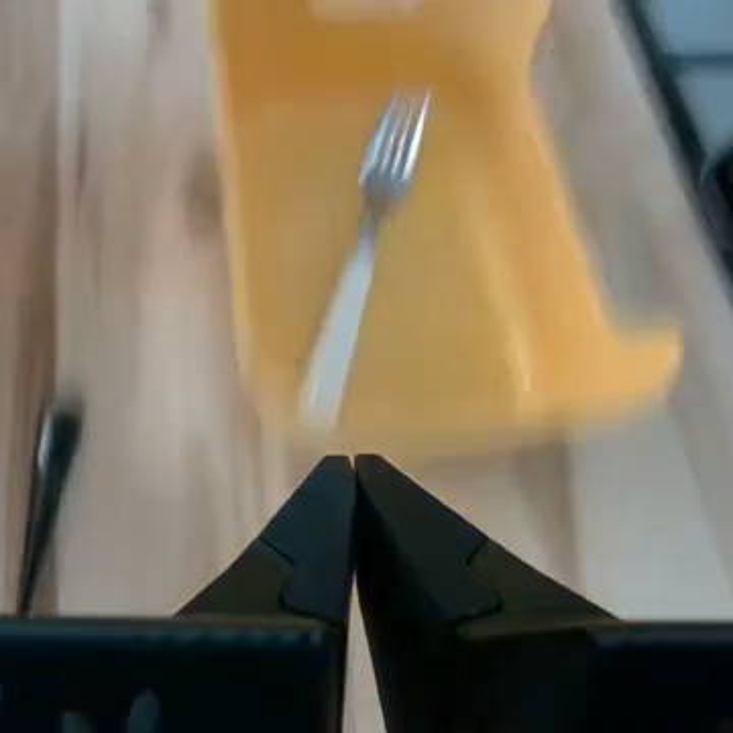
To line the gripper up with the white-handled fork near [400, 133], it should move 1.4 inches right and 2.2 inches up.
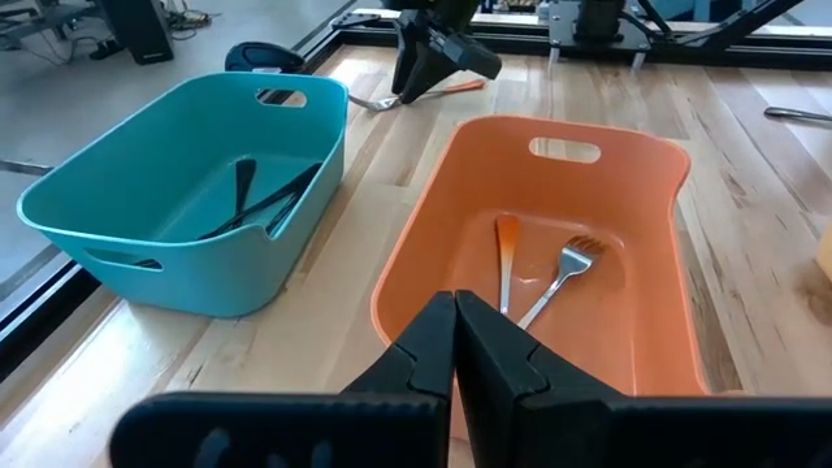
To line the gripper up with the orange bin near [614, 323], it should move 4.3 inches right and 3.2 inches down.
